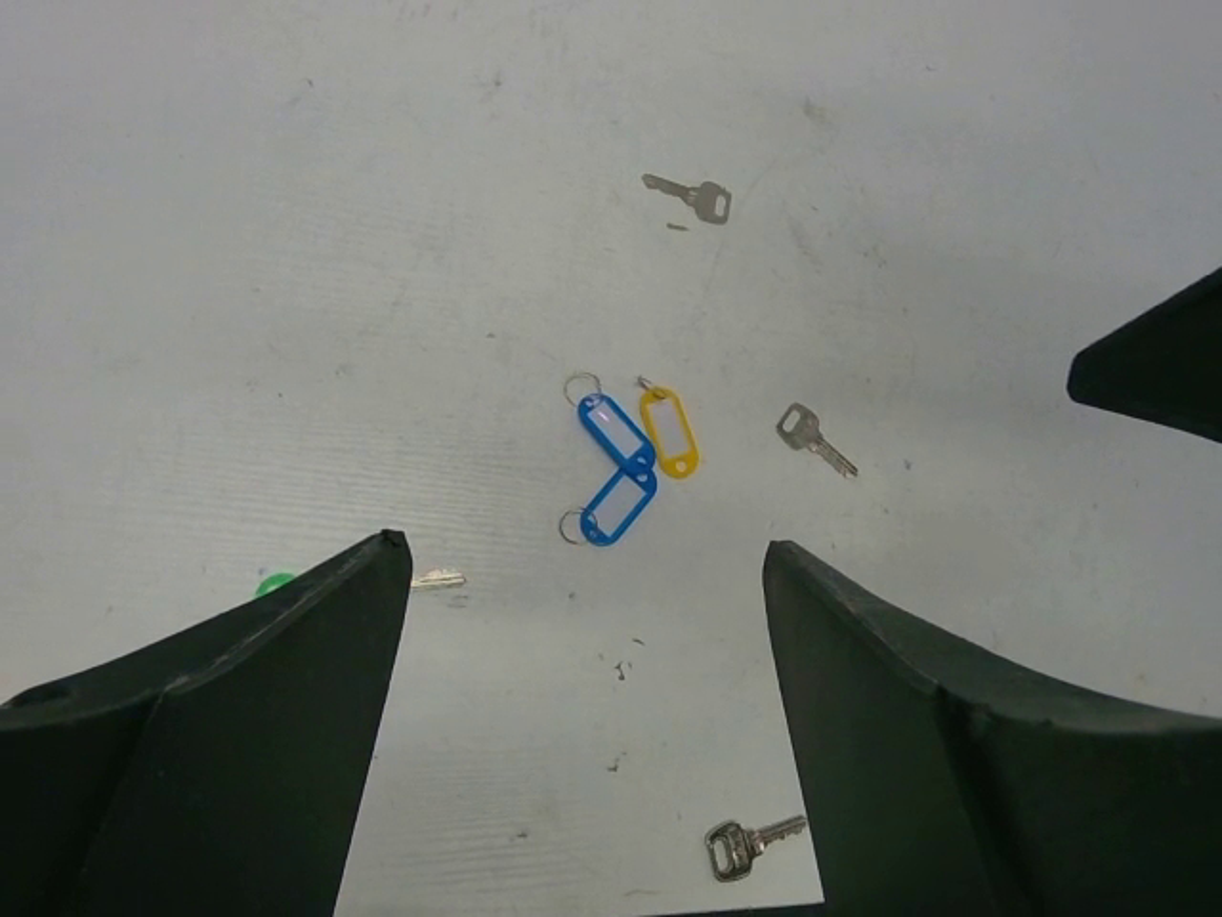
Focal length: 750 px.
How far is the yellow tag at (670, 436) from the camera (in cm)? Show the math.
Actual size ≈ 5.2 cm
Edges: (650, 382), (686, 477)
Size in pixels = sqrt((686 - 650)^2 + (477 - 382)^2) = 102 px
Depth = focal length * actual size / size in pixels = 750 * 5.2 / 102 = 38.2 cm
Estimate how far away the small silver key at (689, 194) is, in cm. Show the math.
Actual size ≈ 5.1 cm
Edges: (644, 176), (727, 209)
Size in pixels = sqrt((727 - 644)^2 + (209 - 176)^2) = 89 px
Depth = focal length * actual size / size in pixels = 750 * 5.1 / 89 = 43.0 cm
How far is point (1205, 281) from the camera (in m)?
0.158
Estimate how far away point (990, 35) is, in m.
0.507
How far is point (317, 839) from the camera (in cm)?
10.7
